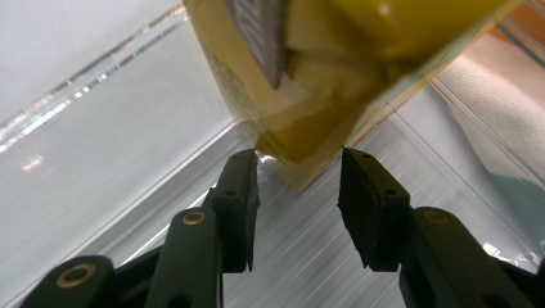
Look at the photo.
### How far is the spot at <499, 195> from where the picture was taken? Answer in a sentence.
The spot at <499, 195> is at a depth of 12.9 cm.

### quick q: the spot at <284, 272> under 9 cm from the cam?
No

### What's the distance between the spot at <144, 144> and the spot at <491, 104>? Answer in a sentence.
The Euclidean distance from the spot at <144, 144> to the spot at <491, 104> measures 15.5 cm.

